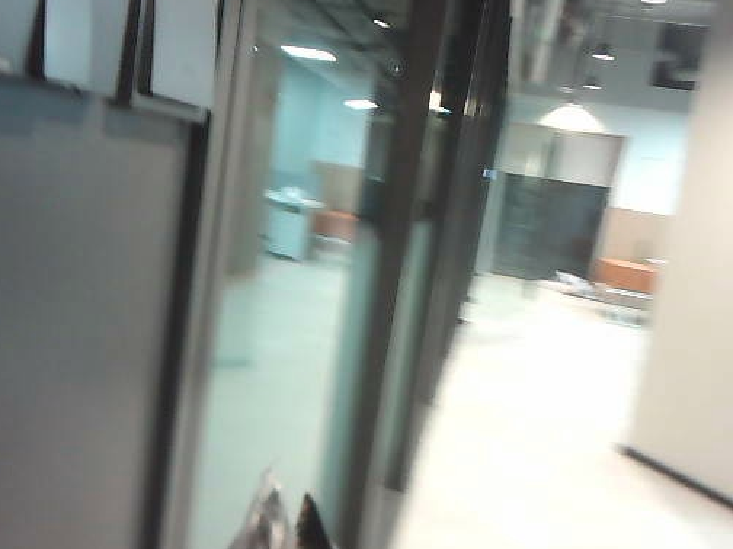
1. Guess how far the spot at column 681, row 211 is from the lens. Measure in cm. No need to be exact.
231 cm
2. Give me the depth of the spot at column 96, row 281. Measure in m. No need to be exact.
0.33 m
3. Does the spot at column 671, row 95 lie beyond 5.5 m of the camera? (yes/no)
No
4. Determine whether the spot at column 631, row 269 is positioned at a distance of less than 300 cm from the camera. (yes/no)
No
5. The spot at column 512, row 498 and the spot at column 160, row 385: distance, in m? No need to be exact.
1.82 m
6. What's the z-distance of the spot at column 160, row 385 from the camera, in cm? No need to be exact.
42 cm
